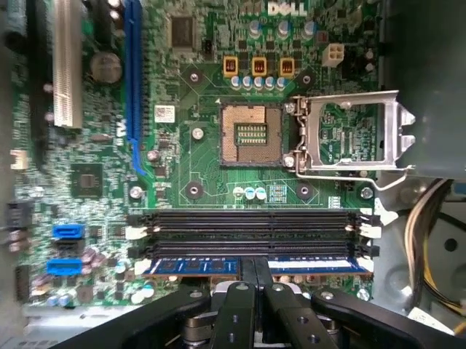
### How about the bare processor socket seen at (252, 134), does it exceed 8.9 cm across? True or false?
false

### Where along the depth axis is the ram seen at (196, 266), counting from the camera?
Its depth is about 17.9 cm.

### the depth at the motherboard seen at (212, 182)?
Around 19.5 cm.

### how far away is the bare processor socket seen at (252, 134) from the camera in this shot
Estimated at 19.3 cm.

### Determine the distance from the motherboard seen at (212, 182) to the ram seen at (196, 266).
It's about 5.5 cm.

